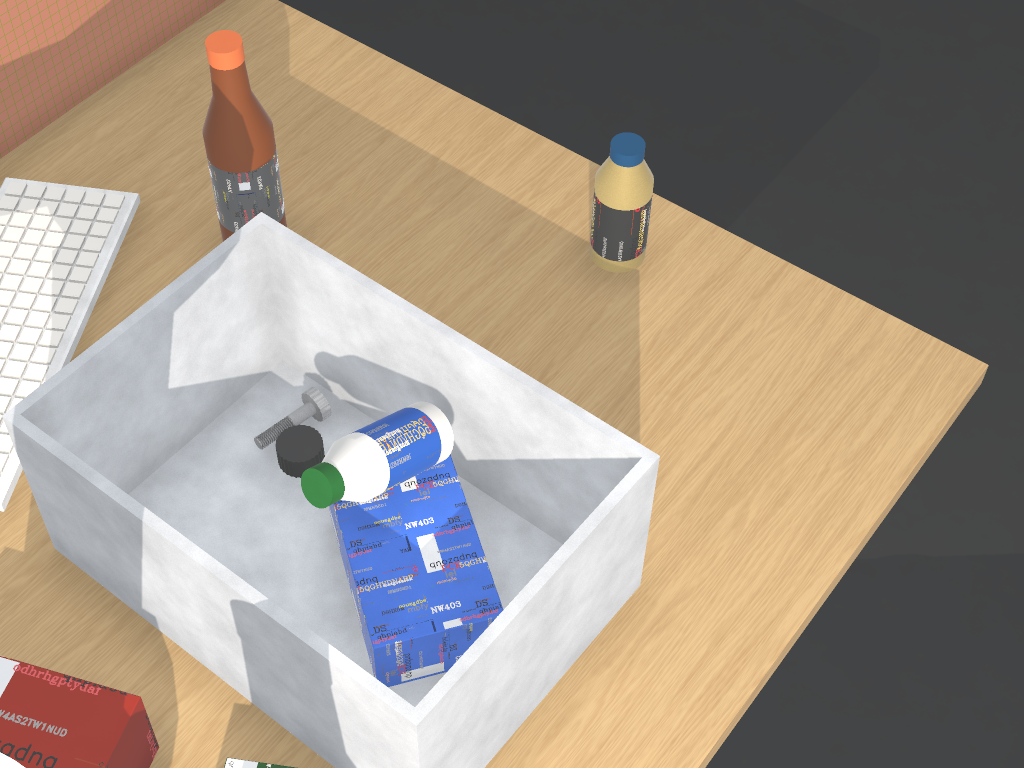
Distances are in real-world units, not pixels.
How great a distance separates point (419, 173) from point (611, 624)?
52.2 cm

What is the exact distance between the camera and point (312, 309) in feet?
4.038

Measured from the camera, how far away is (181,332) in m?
1.181

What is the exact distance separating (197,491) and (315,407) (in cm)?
11.8

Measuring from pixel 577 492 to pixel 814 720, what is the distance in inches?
36.46

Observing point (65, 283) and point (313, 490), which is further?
point (65, 283)

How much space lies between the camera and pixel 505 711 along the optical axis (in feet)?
3.495

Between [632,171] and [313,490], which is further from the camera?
[632,171]

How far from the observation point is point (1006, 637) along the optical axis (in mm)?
2016

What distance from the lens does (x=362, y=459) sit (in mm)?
1083

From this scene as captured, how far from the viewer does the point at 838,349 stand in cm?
134.6

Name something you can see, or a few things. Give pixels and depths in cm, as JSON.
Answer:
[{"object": "cap", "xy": [299, 449], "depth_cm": 123.8}]

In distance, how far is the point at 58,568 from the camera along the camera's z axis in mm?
1192

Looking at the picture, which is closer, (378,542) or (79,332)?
(378,542)

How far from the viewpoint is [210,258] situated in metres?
1.170

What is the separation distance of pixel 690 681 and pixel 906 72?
6.130 ft

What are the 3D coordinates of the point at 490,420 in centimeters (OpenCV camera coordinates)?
(-1.6, 2.8, 116.0)

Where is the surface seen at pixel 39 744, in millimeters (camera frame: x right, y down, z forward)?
(-313, 239, 1014)
